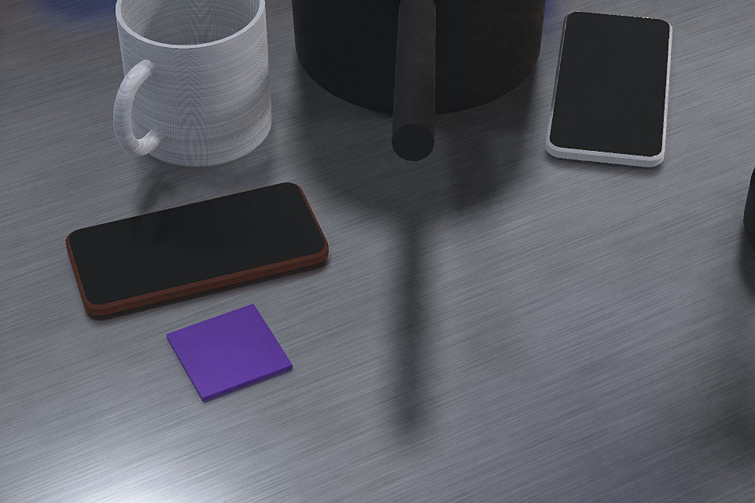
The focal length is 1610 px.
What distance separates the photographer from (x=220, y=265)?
0.909 metres

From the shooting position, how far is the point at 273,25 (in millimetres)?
1093

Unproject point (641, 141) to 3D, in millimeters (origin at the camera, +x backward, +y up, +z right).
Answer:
(-987, 67, 162)

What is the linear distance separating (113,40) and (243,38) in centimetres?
17.5

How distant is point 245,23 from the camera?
1001 millimetres

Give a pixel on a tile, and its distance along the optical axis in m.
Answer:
(228, 352), 0.866 m

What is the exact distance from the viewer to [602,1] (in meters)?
1.111

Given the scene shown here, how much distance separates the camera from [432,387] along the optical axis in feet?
2.794

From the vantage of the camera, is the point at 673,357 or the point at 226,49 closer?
the point at 673,357

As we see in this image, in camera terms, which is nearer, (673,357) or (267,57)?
(673,357)

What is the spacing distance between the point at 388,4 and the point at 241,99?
0.343ft

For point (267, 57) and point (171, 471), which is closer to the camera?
point (171, 471)

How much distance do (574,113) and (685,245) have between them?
12.6 cm

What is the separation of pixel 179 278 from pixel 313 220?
8.8cm

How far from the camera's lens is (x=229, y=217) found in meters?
0.938

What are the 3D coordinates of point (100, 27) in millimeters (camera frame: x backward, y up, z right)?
(-1092, 152, -188)

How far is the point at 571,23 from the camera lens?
42.47 inches

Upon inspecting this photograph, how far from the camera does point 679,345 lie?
873 millimetres
